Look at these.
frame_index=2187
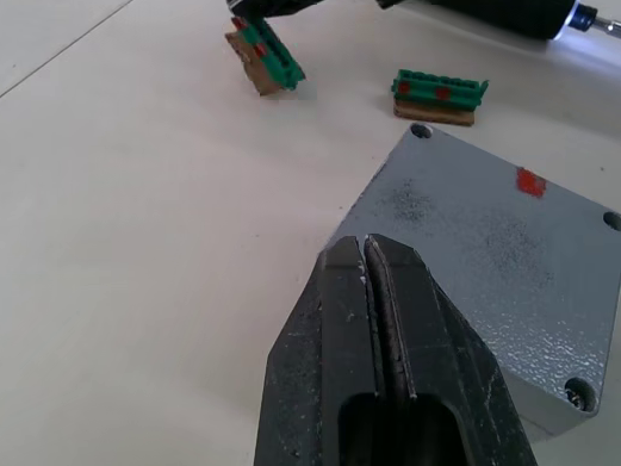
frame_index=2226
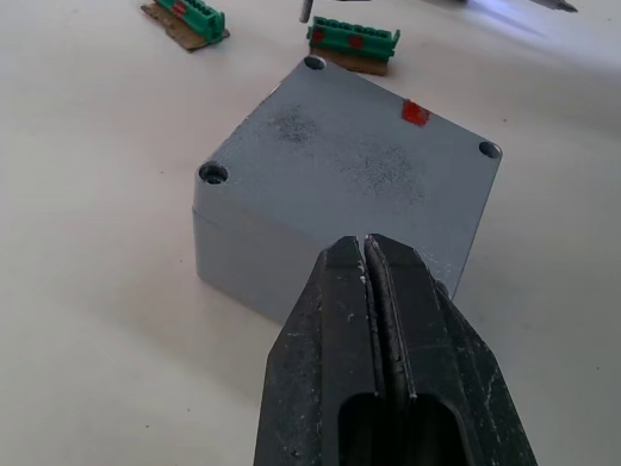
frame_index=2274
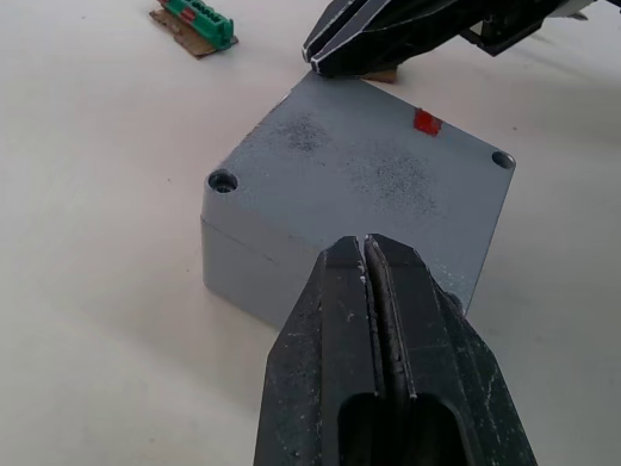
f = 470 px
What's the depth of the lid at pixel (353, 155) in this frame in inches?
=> 5.3in from the camera.
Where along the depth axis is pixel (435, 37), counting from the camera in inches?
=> Pixel (435, 37) sits about 5.6in away.
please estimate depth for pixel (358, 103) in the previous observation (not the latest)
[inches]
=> Close to 5.8in.
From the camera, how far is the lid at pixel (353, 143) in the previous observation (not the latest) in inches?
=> 5.4in or so.
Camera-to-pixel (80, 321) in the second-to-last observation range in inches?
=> Around 5.4in.
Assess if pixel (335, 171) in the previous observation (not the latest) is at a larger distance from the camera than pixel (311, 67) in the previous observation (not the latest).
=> no
